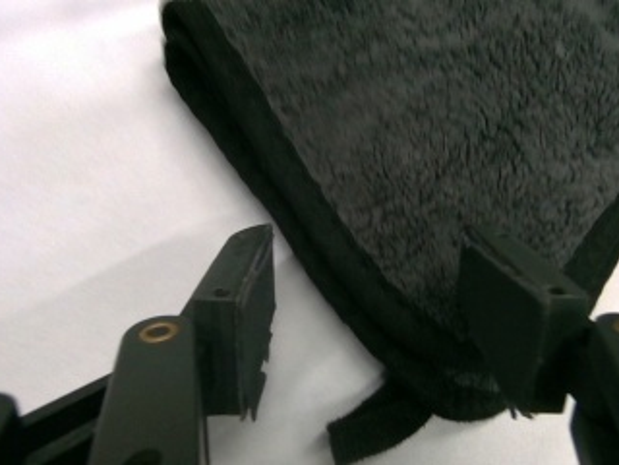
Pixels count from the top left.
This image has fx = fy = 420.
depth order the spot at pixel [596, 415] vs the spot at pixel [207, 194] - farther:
the spot at pixel [207, 194]
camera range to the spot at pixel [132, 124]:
0.131 m
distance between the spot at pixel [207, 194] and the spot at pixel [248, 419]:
0.063 m
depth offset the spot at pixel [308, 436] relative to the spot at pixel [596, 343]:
0.042 m
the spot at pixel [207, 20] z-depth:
0.122 m
